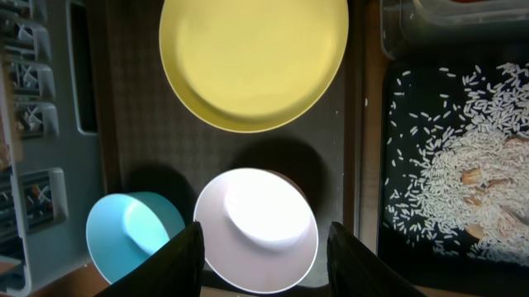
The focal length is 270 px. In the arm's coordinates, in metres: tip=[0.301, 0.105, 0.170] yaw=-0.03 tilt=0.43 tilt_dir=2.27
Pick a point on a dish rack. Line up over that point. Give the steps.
Dish rack: at (50, 160)
Where the gripper would land: (315, 163)
Error right in the image ≈ -0.269 m
Error up in the image ≈ -0.001 m
Image right, in the arm's axes = (cos(yaw), sin(yaw)) = (cos(-0.03), sin(-0.03)) = (1.000, -0.030)
Image up, in the arm's axes = (-sin(yaw), cos(yaw)) = (0.030, 1.000)
Move = error right × image right + error up × image up = -0.269 × (1.000, -0.030) + (-0.001) × (0.030, 1.000) = (-0.269, 0.007) m
Goal = tip + move = (0.301, 0.105) + (-0.269, 0.007) = (0.032, 0.112) m
Length of the move = √((-0.269)² + 0.007²) = 0.269 m
Lined up already (within 0.02 m)? 0.269 ≥ 0.02, so no
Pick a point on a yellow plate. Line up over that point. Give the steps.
Yellow plate: at (252, 50)
Where the gripper would land: (315, 163)
Error right in the image ≈ -0.063 m
Error up in the image ≈ 0.110 m
Image right, in the arm's axes = (cos(yaw), sin(yaw)) = (cos(-0.03), sin(-0.03)) = (1.000, -0.030)
Image up, in the arm's axes = (-sin(yaw), cos(yaw)) = (0.030, 1.000)
Move = error right × image right + error up × image up = -0.063 × (1.000, -0.030) + 0.110 × (0.030, 1.000) = (-0.060, 0.112) m
Goal = tip + move = (0.301, 0.105) + (-0.060, 0.112) = (0.241, 0.217) m
Length of the move = √((-0.060)² + 0.112²) = 0.127 m
Lined up already (within 0.02 m)? 0.127 ≥ 0.02, so no
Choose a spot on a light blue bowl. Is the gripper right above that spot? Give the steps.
Light blue bowl: at (135, 219)
Where the gripper would land: (315, 163)
Error right in the image ≈ -0.223 m
Error up in the image ≈ -0.084 m
Image right, in the arm's axes = (cos(yaw), sin(yaw)) = (cos(-0.03), sin(-0.03)) = (1.000, -0.030)
Image up, in the arm's axes = (-sin(yaw), cos(yaw)) = (0.030, 1.000)
Move = error right × image right + error up × image up = -0.223 × (1.000, -0.030) + (-0.084) × (0.030, 1.000) = (-0.226, -0.077) m
Goal = tip + move = (0.301, 0.105) + (-0.226, -0.077) = (0.075, 0.028) m
Length of the move = √((-0.226)² + (-0.077)²) = 0.239 m
Lined up (within 0.02 m)? 0.239 ≥ 0.02, so no
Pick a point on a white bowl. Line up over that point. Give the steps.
White bowl: at (254, 215)
Where the gripper would land: (315, 163)
Error right in the image ≈ -0.063 m
Error up in the image ≈ -0.061 m
Image right, in the arm's axes = (cos(yaw), sin(yaw)) = (cos(-0.03), sin(-0.03)) = (1.000, -0.030)
Image up, in the arm's axes = (-sin(yaw), cos(yaw)) = (0.030, 1.000)
Move = error right × image right + error up × image up = -0.063 × (1.000, -0.030) + (-0.061) × (0.030, 1.000) = (-0.065, -0.059) m
Goal = tip + move = (0.301, 0.105) + (-0.065, -0.059) = (0.236, 0.046) m
Length of the move = √((-0.065)² + (-0.059)²) = 0.088 m
Lined up already (within 0.02 m)? 0.088 ≥ 0.02, so no
